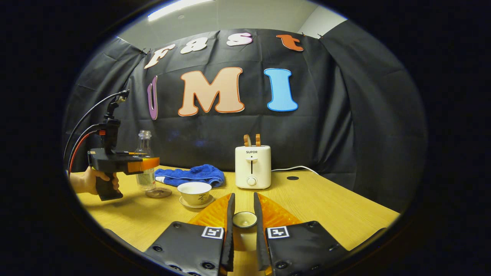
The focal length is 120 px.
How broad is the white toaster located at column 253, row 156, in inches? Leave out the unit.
5.0

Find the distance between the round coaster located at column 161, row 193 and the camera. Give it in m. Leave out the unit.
0.299

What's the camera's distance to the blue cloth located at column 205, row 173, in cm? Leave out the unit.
46.9

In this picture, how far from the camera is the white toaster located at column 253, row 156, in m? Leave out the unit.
0.401

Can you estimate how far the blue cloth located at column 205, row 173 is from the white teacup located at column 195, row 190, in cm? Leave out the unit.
18.1

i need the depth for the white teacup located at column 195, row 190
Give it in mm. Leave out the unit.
290

